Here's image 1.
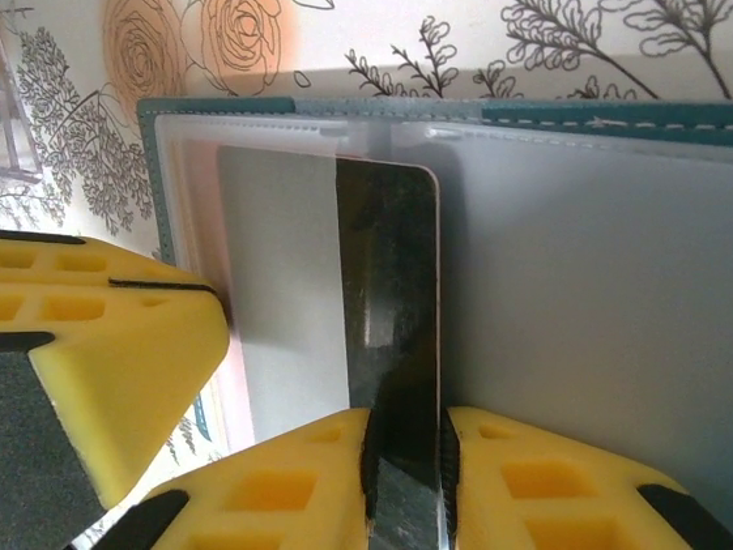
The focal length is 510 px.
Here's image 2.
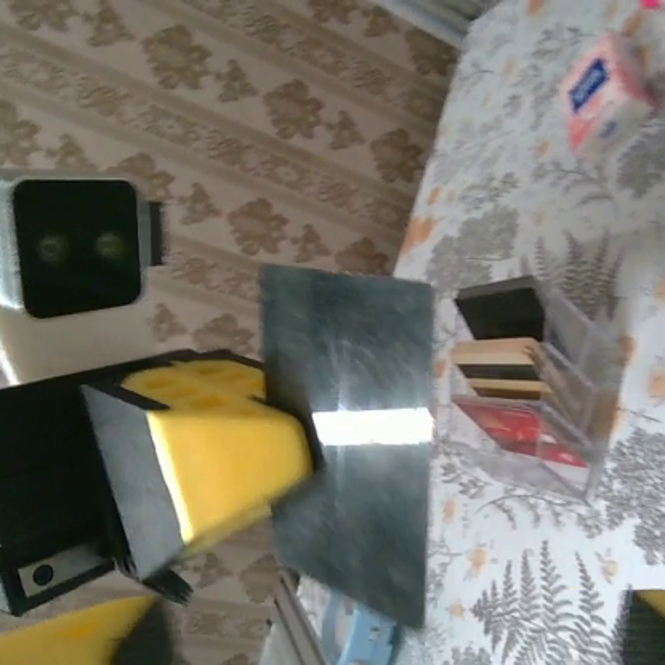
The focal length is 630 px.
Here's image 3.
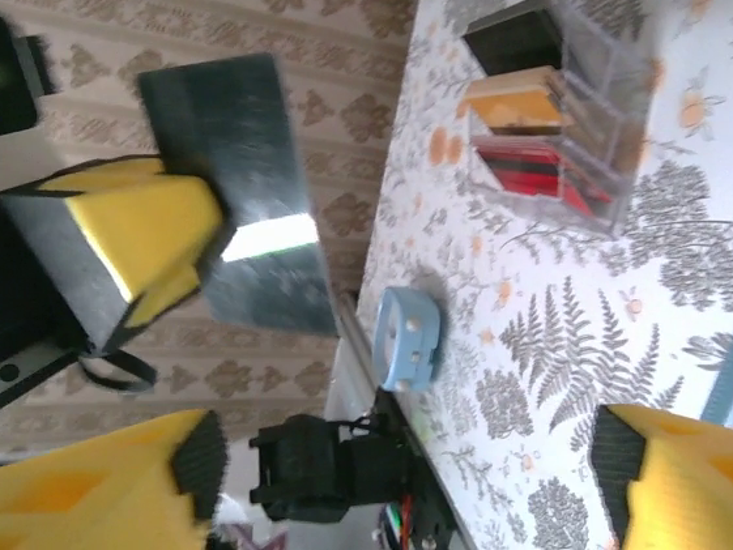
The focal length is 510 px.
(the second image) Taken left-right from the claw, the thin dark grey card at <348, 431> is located 1.1 centimetres to the left.
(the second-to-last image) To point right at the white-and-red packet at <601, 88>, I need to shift 14.2 centimetres to the right and 7.5 centimetres up.
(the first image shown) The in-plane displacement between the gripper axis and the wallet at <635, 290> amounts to 3.0 centimetres to the right and 3.6 centimetres up.
